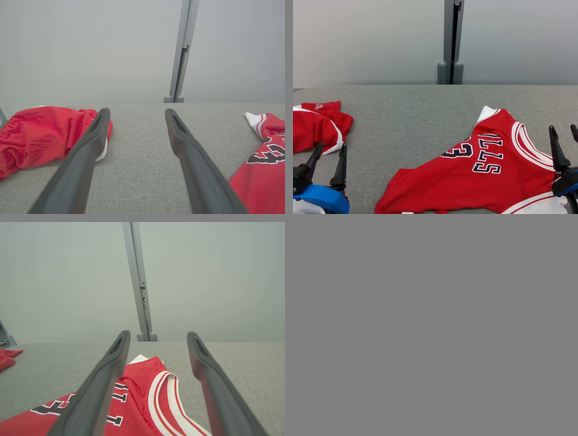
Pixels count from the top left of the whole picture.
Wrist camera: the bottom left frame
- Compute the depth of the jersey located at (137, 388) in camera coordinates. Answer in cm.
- 24.9cm
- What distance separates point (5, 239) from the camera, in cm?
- 76.3cm
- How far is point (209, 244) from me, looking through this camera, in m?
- 0.526m
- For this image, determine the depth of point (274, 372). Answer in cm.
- 26.0cm
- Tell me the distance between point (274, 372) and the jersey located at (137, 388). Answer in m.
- 0.277m
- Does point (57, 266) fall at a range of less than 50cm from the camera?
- Nope
